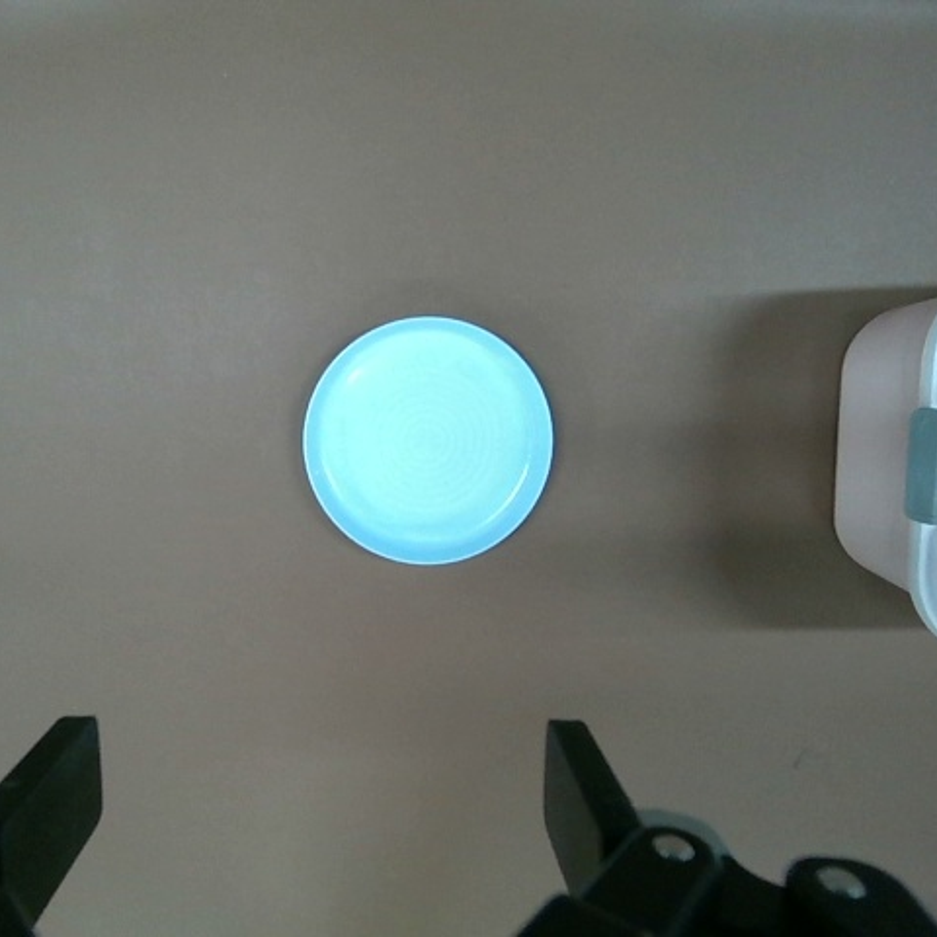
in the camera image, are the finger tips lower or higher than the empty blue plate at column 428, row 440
Lower.

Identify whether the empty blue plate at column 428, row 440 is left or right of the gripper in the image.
Right.

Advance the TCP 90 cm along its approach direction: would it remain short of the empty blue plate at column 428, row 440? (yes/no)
No.

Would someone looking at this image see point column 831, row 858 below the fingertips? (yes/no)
Yes.

